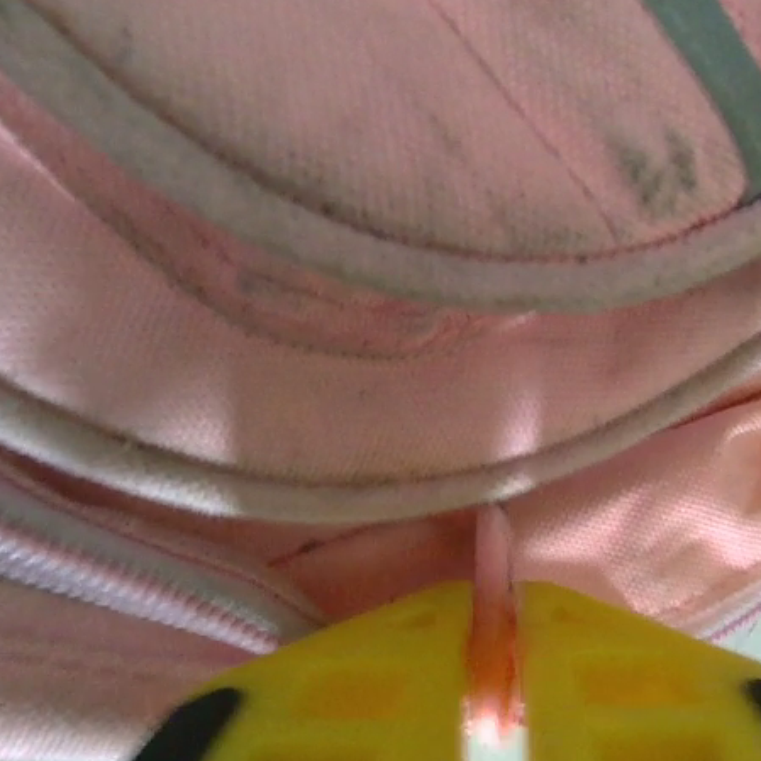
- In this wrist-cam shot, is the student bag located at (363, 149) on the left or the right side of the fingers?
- Left
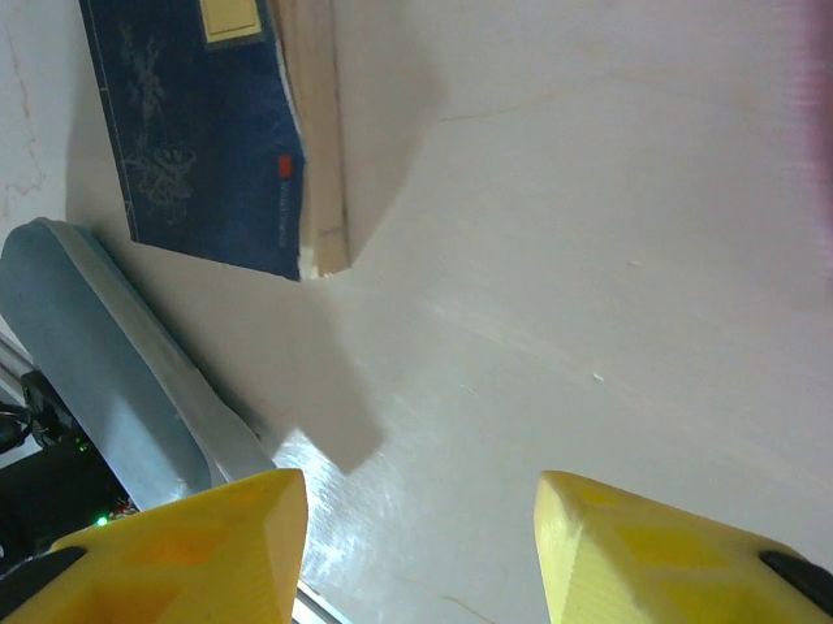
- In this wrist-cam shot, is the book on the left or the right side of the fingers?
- Left
